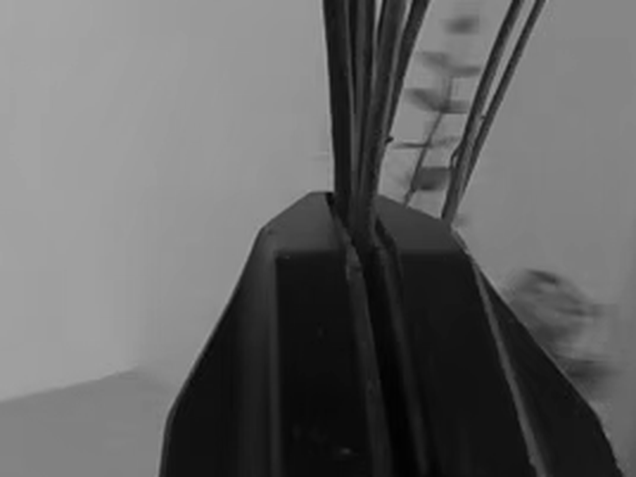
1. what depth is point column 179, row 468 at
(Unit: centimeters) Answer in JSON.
{"result_cm": 6.8}
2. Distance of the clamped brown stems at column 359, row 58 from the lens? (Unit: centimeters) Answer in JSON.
{"result_cm": 9.0}
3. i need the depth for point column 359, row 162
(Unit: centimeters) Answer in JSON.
{"result_cm": 9.3}
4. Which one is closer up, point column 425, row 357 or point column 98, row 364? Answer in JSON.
{"result": "point column 425, row 357"}
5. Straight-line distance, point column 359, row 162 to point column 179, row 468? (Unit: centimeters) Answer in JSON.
{"result_cm": 3.8}
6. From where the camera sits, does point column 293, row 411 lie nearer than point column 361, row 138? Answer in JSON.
{"result": true}
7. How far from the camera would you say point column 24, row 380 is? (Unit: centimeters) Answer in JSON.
{"result_cm": 77.1}
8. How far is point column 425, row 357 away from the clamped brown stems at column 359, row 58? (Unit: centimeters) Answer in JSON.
{"result_cm": 3.3}
